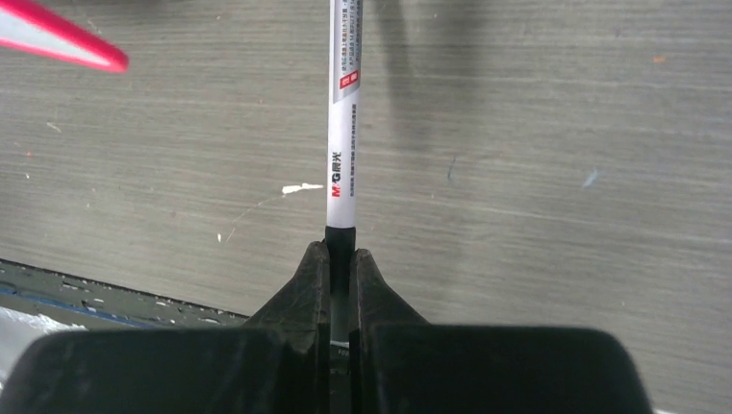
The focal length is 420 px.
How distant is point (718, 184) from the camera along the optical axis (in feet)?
0.559

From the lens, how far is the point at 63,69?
22.1cm

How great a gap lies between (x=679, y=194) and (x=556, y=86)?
73 mm

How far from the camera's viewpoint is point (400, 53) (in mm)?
168

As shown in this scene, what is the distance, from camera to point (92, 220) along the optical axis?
317mm

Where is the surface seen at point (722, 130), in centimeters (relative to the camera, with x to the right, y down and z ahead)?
(13.2, -2.8, 15.6)

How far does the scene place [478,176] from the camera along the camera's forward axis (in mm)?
197

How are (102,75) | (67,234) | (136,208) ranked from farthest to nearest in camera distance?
(67,234)
(136,208)
(102,75)

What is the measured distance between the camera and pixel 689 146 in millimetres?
163

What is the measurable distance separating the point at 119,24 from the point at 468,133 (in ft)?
0.564

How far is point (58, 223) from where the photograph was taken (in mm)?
335

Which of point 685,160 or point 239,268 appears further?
point 239,268

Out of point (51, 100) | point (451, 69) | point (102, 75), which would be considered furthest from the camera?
point (51, 100)

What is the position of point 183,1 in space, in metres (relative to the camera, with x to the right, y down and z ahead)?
(-0.080, -0.090, 0.177)

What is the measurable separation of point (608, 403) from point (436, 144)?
167mm

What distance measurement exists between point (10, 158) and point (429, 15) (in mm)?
316

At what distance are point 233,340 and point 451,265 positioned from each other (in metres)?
0.220

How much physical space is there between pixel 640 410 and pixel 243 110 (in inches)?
8.07

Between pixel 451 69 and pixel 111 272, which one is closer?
pixel 451 69

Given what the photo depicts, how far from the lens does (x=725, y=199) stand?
174 millimetres

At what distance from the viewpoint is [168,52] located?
7.72 inches

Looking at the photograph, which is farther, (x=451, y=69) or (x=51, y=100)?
(x=51, y=100)

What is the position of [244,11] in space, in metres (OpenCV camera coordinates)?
(-0.051, -0.083, 0.173)
